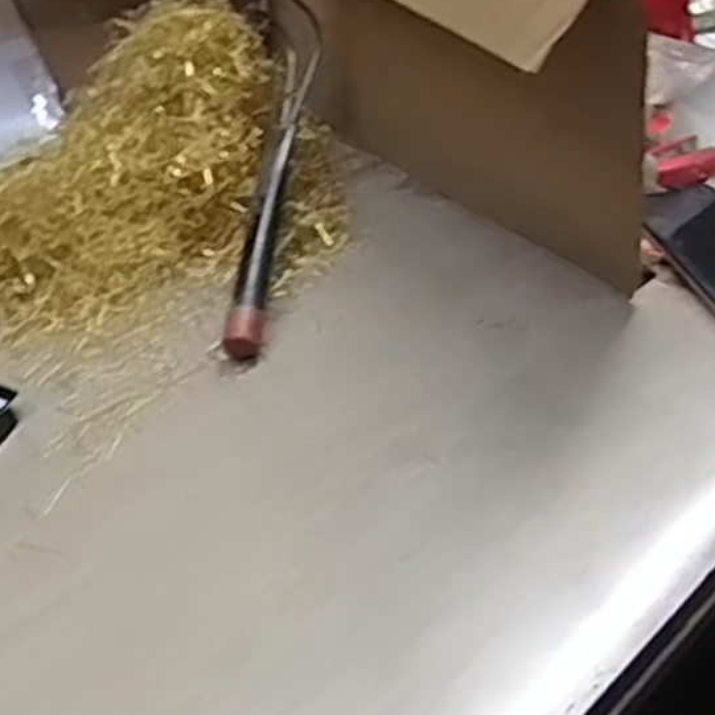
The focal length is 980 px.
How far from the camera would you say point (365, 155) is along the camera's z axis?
0.922m

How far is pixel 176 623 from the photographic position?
525 millimetres

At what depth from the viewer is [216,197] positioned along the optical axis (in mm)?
803

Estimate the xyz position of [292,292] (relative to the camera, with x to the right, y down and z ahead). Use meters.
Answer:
(-0.049, -0.050, 0.754)

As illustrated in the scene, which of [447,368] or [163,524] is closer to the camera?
[163,524]

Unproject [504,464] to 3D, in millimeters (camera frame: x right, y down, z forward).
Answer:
(89, 65, 596)

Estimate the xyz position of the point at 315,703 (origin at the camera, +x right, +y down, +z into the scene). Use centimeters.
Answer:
(-2.0, 16.8, 48.7)

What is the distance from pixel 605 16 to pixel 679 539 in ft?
0.978

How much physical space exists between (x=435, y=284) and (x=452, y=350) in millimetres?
86

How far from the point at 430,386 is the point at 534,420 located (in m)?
0.074

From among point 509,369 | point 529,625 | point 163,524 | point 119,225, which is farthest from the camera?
point 119,225

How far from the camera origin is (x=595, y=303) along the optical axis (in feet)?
2.321

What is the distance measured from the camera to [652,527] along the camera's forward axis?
0.552 meters

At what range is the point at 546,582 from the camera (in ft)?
1.751

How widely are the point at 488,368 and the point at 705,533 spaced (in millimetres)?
182

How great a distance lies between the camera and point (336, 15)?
0.881 metres

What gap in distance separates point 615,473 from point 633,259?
186 millimetres

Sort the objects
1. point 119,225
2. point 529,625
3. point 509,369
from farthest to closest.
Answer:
point 119,225, point 509,369, point 529,625

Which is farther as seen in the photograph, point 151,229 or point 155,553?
point 151,229

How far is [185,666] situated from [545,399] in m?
0.276

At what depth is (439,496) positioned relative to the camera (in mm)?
581

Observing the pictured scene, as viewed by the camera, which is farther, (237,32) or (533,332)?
(237,32)

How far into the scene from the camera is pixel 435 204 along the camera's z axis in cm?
84.9
